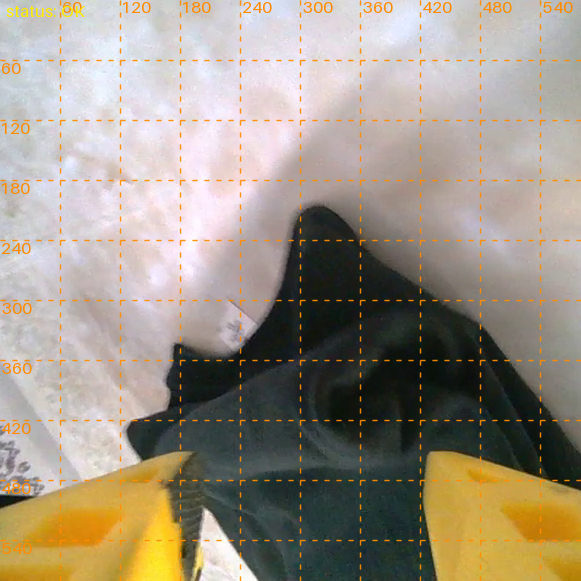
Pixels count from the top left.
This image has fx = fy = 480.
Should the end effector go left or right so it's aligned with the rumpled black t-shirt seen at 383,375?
right

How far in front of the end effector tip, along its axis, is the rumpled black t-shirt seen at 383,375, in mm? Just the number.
58

